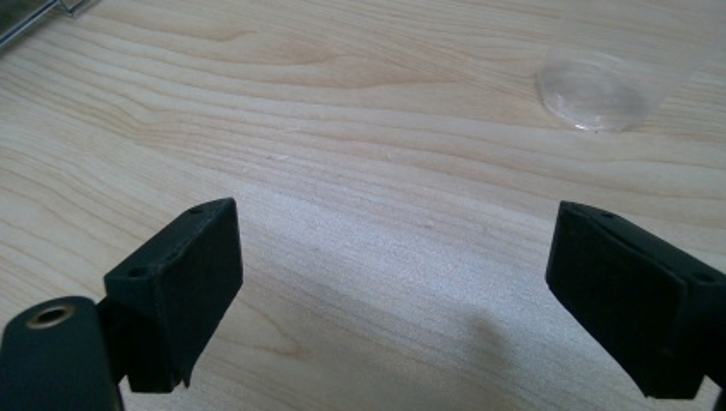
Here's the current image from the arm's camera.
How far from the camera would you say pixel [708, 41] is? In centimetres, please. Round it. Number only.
14

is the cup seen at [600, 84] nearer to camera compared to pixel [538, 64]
Yes.

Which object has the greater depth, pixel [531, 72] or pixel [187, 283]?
pixel [531, 72]

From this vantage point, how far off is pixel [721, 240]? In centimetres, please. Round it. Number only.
13

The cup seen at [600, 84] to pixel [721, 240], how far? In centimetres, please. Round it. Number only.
7

